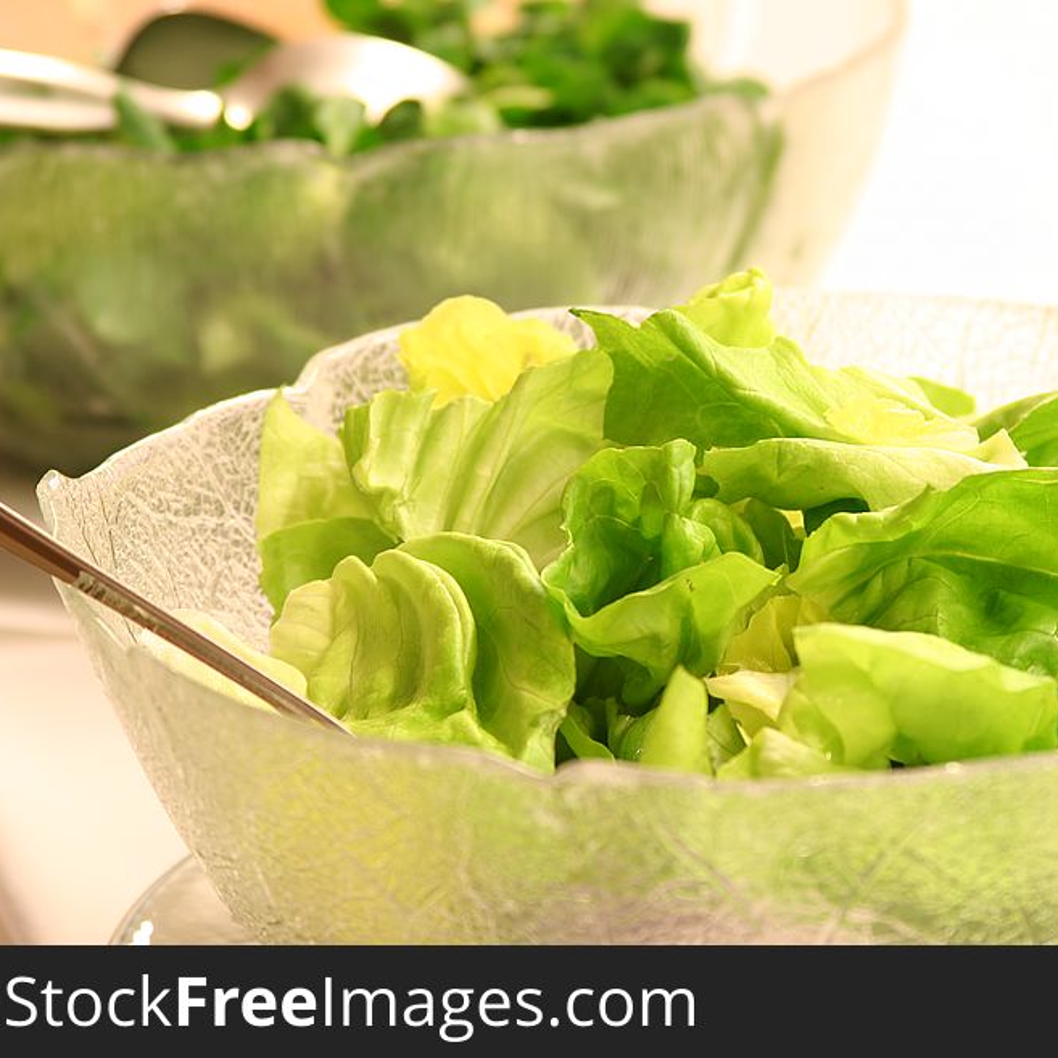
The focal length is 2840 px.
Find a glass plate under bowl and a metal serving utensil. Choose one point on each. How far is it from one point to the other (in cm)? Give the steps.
Glass plate under bowl: pixel (179, 912), depth ≈ 57.7 cm
Metal serving utensil: pixel (189, 49), depth ≈ 92.0 cm
Difference across the image ≈ 24.0 cm
Depth difference = 92.0 - 57.7 = 34.3 cm
Distance = √(difference across the image² + depth difference²) = √(24.0² + 34.3²) = 41.9 cm
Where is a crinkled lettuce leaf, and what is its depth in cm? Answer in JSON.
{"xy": [748, 384], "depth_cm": 52.8}
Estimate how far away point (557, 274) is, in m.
0.76
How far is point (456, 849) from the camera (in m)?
0.45
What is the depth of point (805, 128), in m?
0.80
